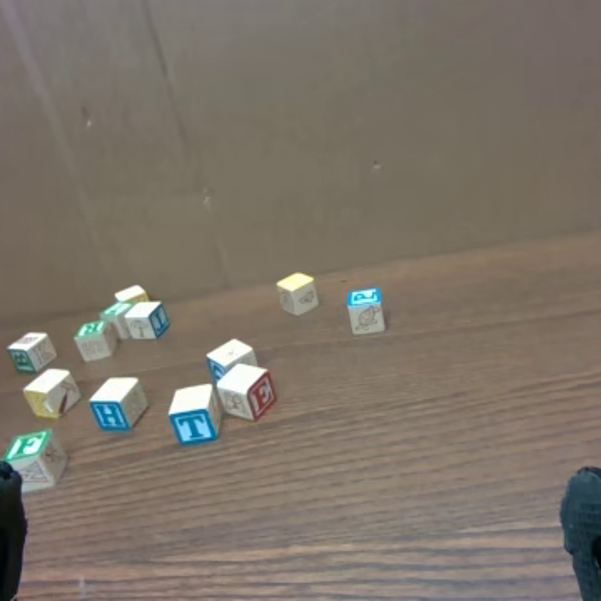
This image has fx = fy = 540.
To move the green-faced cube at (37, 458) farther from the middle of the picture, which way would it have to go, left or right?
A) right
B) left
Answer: B
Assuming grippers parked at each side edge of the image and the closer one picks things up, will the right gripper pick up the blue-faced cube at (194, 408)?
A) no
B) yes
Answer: A
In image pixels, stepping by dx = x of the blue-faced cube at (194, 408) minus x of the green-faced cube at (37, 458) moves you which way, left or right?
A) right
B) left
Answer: A
